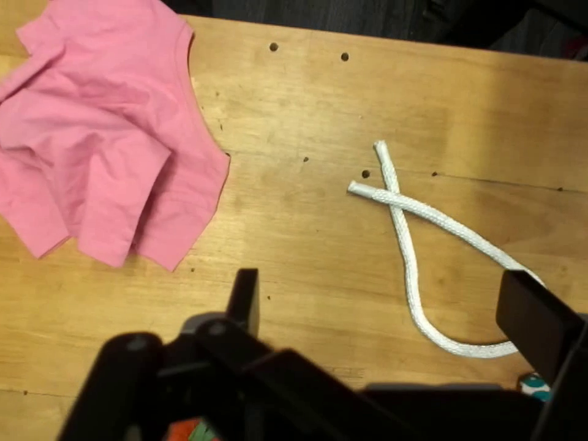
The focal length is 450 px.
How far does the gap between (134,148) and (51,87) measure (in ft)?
0.428

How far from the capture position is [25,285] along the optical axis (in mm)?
521

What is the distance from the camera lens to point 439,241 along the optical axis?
0.516 metres

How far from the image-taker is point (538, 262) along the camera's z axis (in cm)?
51.8

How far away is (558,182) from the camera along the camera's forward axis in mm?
511

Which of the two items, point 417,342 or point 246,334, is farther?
point 417,342

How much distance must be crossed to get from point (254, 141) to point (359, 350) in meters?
0.271

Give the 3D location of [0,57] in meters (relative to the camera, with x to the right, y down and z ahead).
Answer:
(-0.329, -0.183, 0.508)

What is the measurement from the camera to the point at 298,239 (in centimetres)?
51.9

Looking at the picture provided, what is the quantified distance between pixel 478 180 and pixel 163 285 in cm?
38.1

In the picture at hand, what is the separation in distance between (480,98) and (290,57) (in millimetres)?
219

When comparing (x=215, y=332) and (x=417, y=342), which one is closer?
(x=215, y=332)

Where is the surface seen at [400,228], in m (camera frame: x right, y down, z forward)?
(0.121, 0.009, 0.509)

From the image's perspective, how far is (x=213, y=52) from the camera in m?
0.506

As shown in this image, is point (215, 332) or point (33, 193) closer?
point (215, 332)

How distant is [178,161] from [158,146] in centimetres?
4.2

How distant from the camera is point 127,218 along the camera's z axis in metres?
0.465

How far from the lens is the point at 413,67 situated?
1.655 feet

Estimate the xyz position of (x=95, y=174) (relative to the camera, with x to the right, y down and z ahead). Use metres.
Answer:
(-0.203, -0.047, 0.460)

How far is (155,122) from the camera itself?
1.665 feet

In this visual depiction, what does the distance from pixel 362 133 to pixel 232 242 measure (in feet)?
0.638
